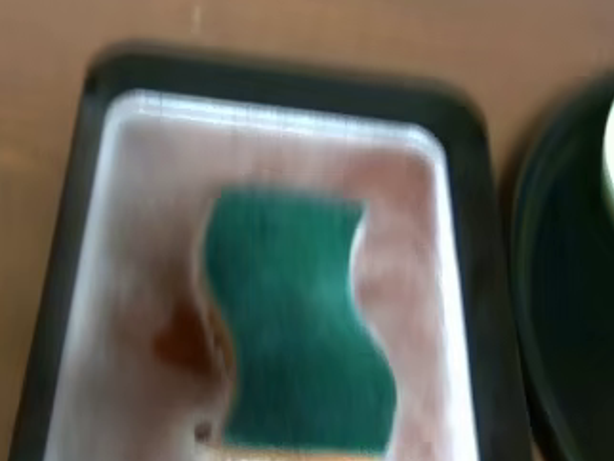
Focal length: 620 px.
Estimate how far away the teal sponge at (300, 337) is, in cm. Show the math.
Real size ≈ 11.2 cm
Endpoints: (284, 190), (314, 452)
Size in pixels = sqrt((314 - 284)^2 + (452 - 190)^2) = 264 px
Depth = focal length * real size / size in pixels = 620 * 11.2 / 264 = 26.3 cm
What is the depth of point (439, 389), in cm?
26.8
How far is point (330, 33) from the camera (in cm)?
35.8
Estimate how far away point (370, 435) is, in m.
0.234
